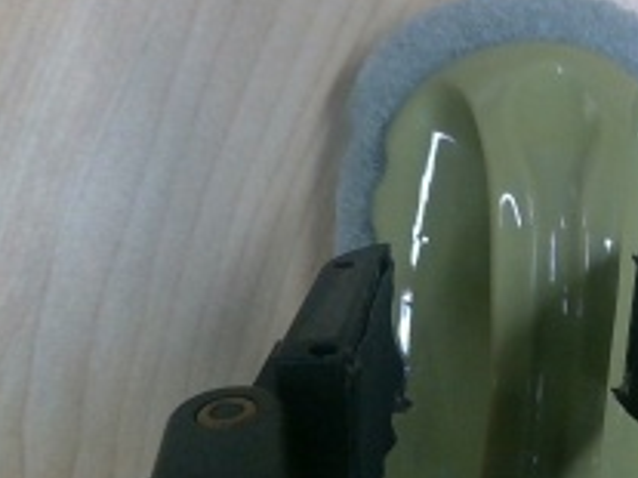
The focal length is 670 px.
Who's closer to the camera, the spot at <374, 26> or the spot at <309, 476>? Format: JSON

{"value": "spot at <309, 476>"}

please estimate depth for the spot at <260, 201>
Use cm. No need to be exact. Format: JSON

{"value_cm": 17}

Which is at a greater distance from the camera, the spot at <235, 377> or the spot at <584, 106>? Format: JSON

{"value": "spot at <235, 377>"}

Check which of the spot at <556, 319> and the spot at <374, 35> is farther from the camera. Format: JSON

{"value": "spot at <374, 35>"}

The spot at <584, 106> to the spot at <260, 201>, how far, in cm? No need to be exact. Format: JSON

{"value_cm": 9}

How far is it from the spot at <309, 476> over to the spot at <374, 35>, in cm? No need to be exact. Format: JSON

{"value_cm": 11}

